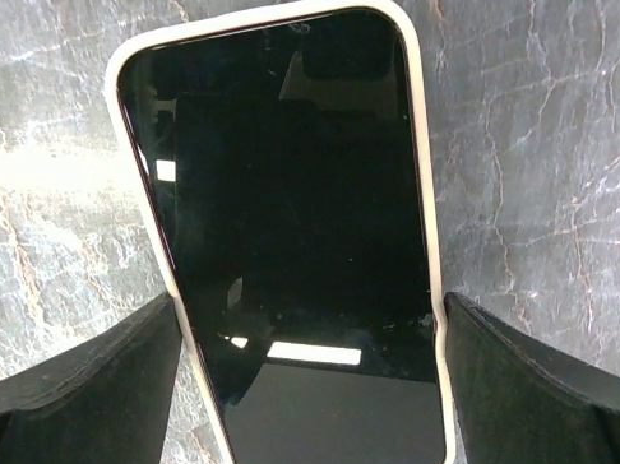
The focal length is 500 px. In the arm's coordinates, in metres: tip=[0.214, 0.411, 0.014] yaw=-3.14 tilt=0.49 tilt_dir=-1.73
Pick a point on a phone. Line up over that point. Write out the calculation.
Phone: at (268, 123)
Spot straight below the gripper: (312, 305)
Offset right in the picture ≈ -0.012 m
Offset up in the picture ≈ 0.054 m
Picture right, in the arm's axes = (cos(yaw), sin(yaw)) = (cos(-3.14), sin(-3.14)) = (-1.000, -0.002)
Picture up, in the arm's axes = (-sin(yaw), cos(yaw)) = (0.002, -1.000)
Move = offset right × picture right + offset up × picture up = -0.012 × (-1.000, -0.002) + 0.054 × (0.002, -1.000) = (0.012, -0.054) m
Goal = tip + move = (0.214, 0.411) + (0.012, -0.054) = (0.226, 0.357) m
Length of the move = √(0.012² + (-0.054)²) = 0.055 m
Already lined up (within 0.02 m)? 0.055 ≥ 0.02, so no
